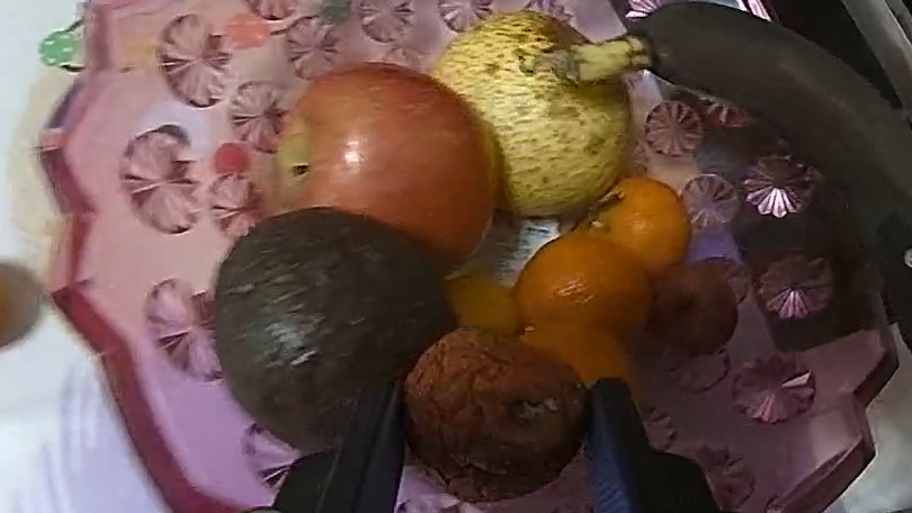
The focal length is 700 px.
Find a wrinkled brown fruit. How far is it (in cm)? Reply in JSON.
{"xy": [494, 414], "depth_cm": 10.6}
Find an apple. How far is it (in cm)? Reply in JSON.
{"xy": [390, 161], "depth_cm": 17.7}
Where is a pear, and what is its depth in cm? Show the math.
Location: (542, 116)
Edge pixels: (494, 16), (591, 202)
Span in pixels = √((591 − 494)² + (202 − 16)²) = 210 px
True span ≈ 6.9 cm
Depth = focal length × true span ÷ span in pixels = 700 × 6.9 ÷ 210 = 23.0 cm
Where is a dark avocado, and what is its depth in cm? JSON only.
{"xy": [325, 324], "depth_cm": 13.8}
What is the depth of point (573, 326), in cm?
20.0
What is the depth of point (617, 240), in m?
0.228
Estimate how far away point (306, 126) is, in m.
0.185
